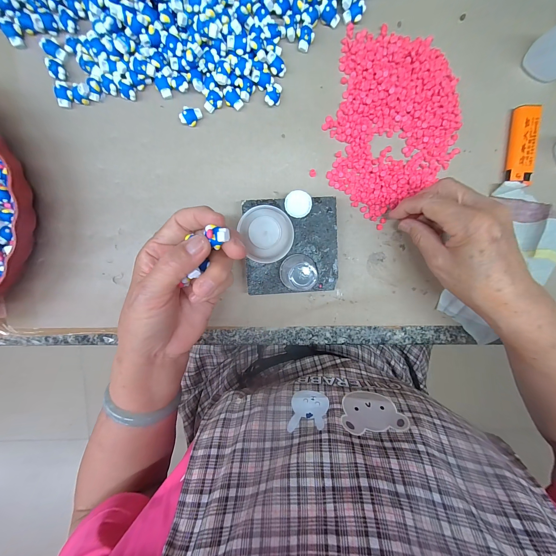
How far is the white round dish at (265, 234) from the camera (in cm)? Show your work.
Endpoints: (265, 205), (265, 263)
Physical size ≈ 5.6 cm
Size in the image = 263 − 205 = 58 px
Focal length ≈ 240 px
Distance = focal length × physical size / size in the image = 240 × 5.6 / 58 = 23.2 cm
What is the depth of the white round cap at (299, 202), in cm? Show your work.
Endpoints: (298, 189), (298, 218)
Physical size ≈ 2.9 cm
Size in the image = 218 − 189 = 29 px
Distance = focal length × physical size / size in the image = 240 × 2.9 / 29 = 24.0 cm
